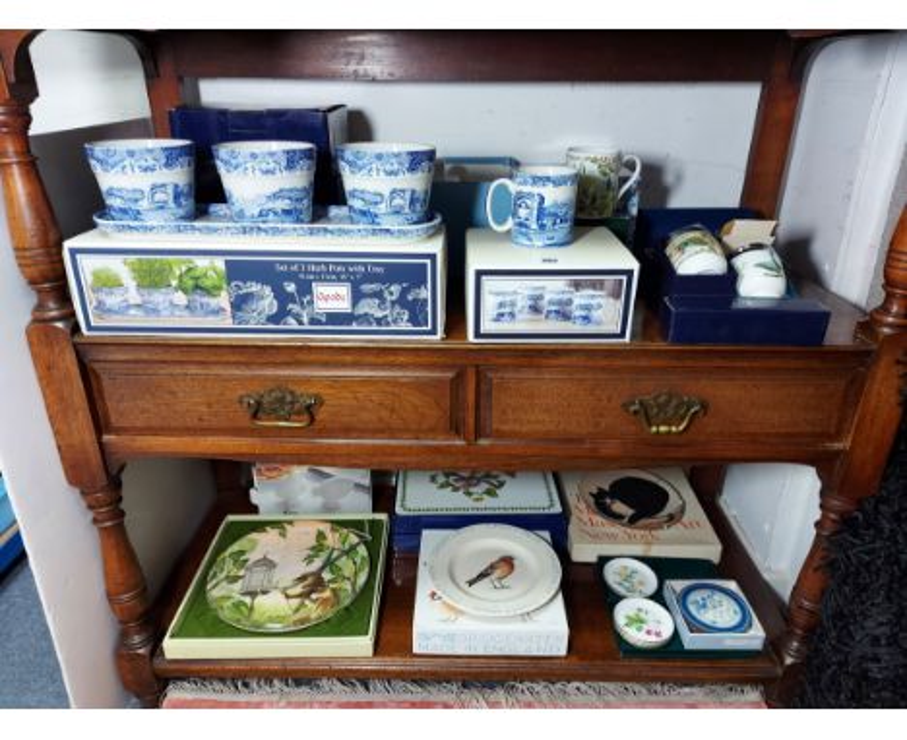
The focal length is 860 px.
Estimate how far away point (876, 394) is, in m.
0.94
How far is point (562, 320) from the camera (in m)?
0.93
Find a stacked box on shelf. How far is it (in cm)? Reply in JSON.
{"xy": [475, 504], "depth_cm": 126.0}
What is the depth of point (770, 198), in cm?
120.2
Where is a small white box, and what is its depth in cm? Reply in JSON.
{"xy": [549, 289], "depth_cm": 91.2}
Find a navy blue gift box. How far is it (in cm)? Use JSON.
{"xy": [716, 291], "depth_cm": 94.4}
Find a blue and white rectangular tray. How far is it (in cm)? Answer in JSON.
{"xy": [227, 227], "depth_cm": 93.1}
